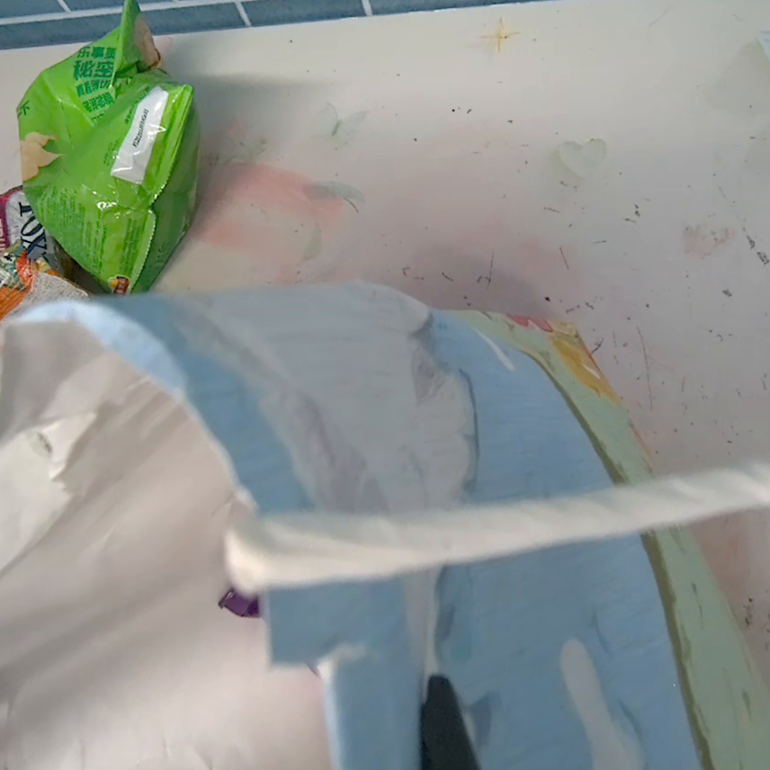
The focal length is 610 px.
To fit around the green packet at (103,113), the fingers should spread 15 centimeters.
